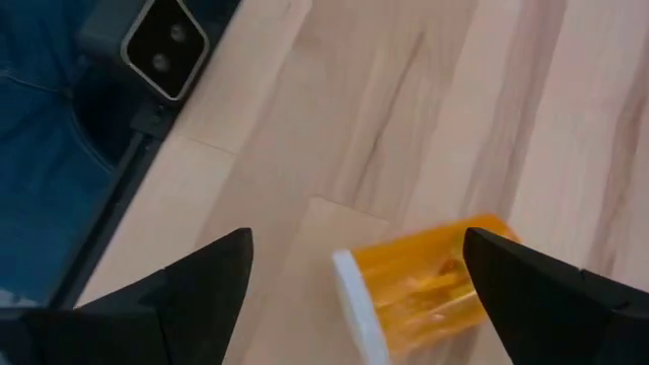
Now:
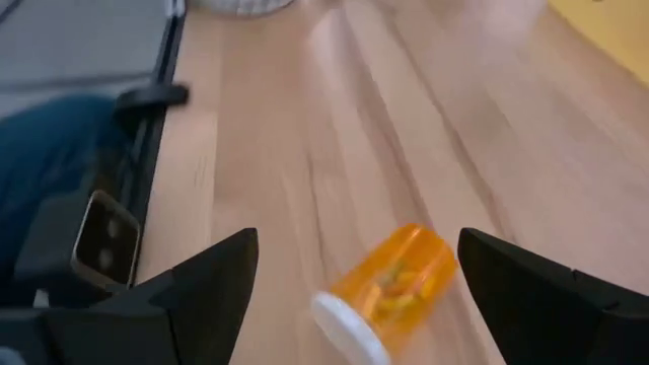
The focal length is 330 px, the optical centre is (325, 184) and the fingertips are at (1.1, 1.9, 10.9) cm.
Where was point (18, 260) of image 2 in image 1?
[82, 27]
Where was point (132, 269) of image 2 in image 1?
[188, 83]
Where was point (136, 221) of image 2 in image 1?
[205, 35]
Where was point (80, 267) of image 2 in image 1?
[129, 63]
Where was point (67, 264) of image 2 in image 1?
[117, 54]
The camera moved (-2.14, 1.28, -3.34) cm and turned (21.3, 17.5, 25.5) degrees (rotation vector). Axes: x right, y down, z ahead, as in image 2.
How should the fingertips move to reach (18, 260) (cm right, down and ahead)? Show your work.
Match in image 1: (82, 27)
Lens distortion: small
Without the rotation = (82, 27) rotated by (-21.3, -17.5, -25.5) degrees = (-139, 305)
Shift in x = -139 - 18 = -157 px
Pixels from centre = -139 - 325 = -464 px
Depth = (focal length * move right - pixels from centre * move ahead) / shift = (330 * (-2.14) - (-464) * (-3.34)) / (-157) = (-706.2 - 1549.76) / (-157) = -2255.96 / (-157) = 14.4 cm
Right of the camera: about -13.6 cm
Down from the camera: about 3.3 cm
Offset = (right, down, depth) - fingertips = (-13.6, 3.3, 14.4) - (1.1, 1.9, 10.9) = (-14.7, 1.4, 3.5) cm
Would closing now pinch that exact spot? no
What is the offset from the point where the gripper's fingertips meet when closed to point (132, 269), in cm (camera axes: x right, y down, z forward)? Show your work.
Match in image 1: (188, 83)
Lens distortion: small
Without the rotation = (188, 83) rotated by (-21.3, -17.5, -25.5) degrees = (43, 306)
Shift in x = 43 - 132 = -89 px
Pixels from centre = 43 - 325 = -282 px
Depth = (focal length * move right - pixels from centre * move ahead) / shift = (330 * (-2.14) - (-282) * (-3.34)) / (-89) = (-706.2 - 941.88) / (-89) = -1648.08 / (-89) = 18.5 cm
Right of the camera: about -11.0 cm
Down from the camera: about 4.8 cm
Offset = (right, down, depth) - fingertips = (-11.0, 4.8, 18.5) - (1.1, 1.9, 10.9) = (-12.1, 2.9, 7.6) cm
Would closing now pinch that exact spot? no
